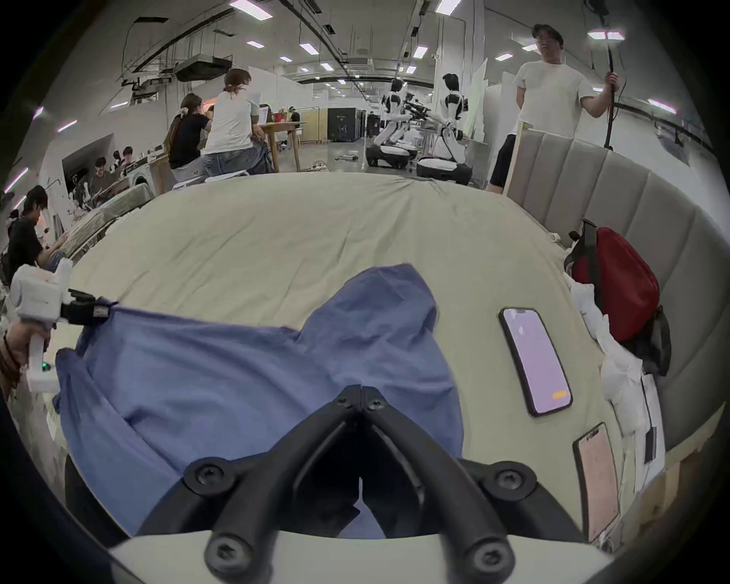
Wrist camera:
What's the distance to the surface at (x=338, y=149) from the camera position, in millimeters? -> ~4695 millimeters
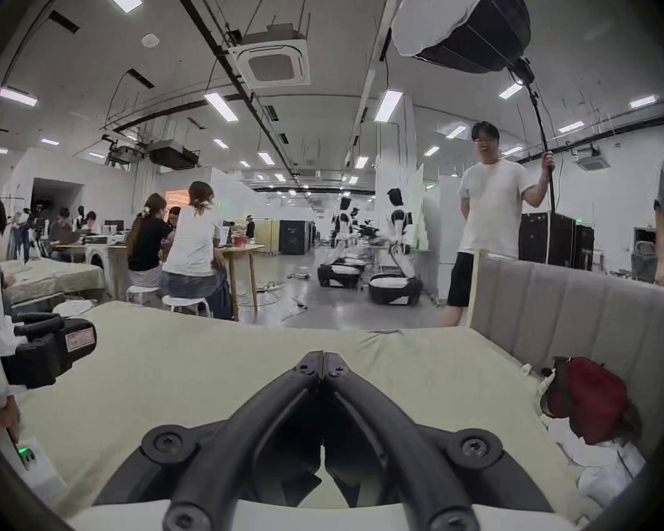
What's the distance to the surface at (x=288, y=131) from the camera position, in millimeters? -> ~6748 millimeters
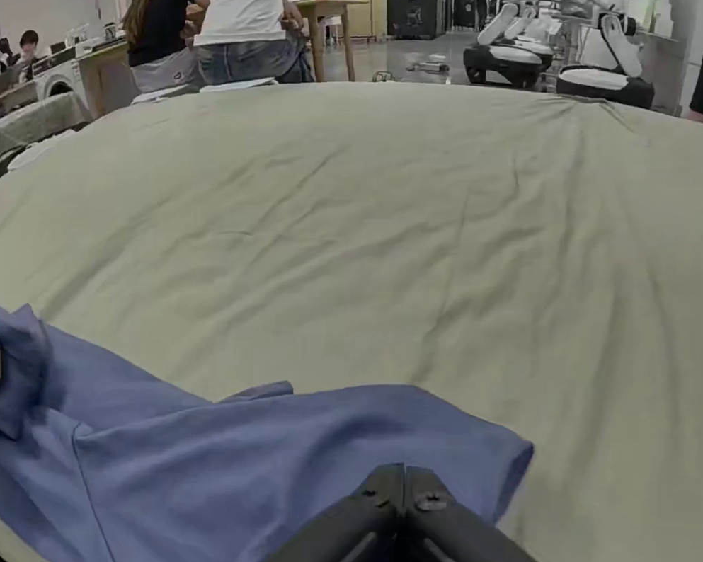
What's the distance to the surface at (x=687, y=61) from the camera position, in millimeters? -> ~1863 millimeters
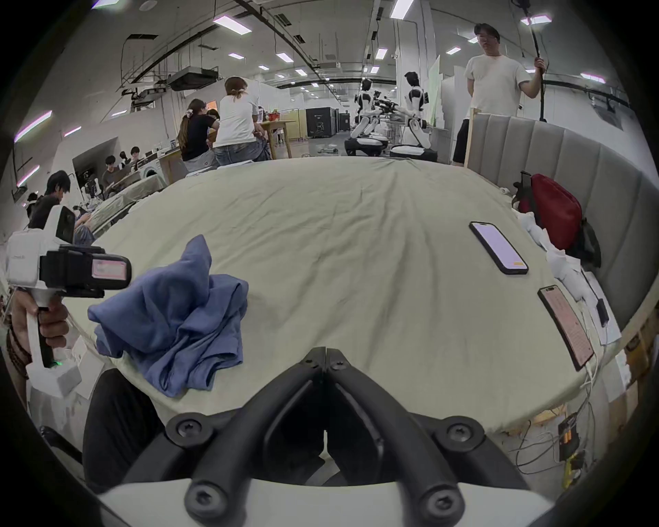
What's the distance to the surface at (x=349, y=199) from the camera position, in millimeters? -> ~462 millimeters
